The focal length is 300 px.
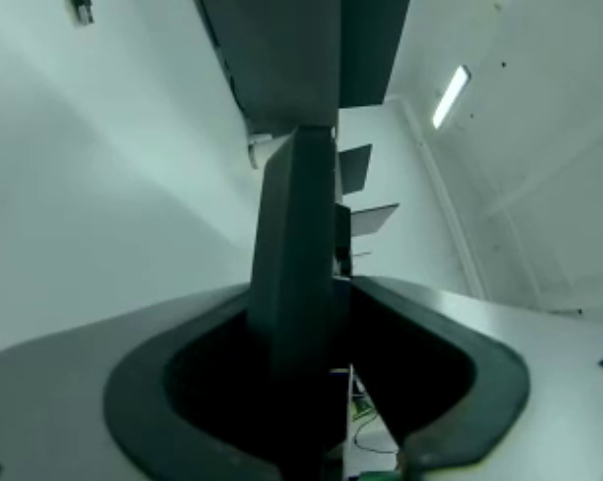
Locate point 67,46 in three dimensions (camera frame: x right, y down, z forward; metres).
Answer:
(-0.146, -0.105, 0.127)

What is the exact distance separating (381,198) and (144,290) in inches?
169.89

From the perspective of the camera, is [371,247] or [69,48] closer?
[69,48]

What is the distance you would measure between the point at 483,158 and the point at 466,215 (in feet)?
2.970

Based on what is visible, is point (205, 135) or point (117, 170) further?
point (205, 135)

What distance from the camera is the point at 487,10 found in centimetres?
233.3

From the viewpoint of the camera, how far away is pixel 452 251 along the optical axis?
415.3cm

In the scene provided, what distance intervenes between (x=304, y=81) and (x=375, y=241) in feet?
12.158

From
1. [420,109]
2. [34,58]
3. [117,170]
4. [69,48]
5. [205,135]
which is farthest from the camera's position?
[420,109]

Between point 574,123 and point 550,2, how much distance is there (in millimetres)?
1195

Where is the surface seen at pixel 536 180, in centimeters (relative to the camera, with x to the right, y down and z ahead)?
(275.6, -51.4, 294.9)

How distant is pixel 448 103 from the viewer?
10.983ft

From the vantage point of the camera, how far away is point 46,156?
0.123 meters

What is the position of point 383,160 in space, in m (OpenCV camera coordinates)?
(1.278, -1.189, 4.419)

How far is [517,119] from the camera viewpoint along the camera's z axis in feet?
9.365

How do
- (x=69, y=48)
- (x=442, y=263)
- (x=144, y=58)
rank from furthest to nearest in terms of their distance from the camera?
1. (x=442, y=263)
2. (x=144, y=58)
3. (x=69, y=48)

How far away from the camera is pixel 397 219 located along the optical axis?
4.225 meters

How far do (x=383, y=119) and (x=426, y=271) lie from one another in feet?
8.169

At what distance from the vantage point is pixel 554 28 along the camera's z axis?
1784mm

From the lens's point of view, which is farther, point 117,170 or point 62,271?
point 117,170

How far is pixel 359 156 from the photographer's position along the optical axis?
1.383 meters

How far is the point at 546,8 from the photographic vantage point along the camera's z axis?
67.86 inches

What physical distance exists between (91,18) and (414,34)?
456.5cm
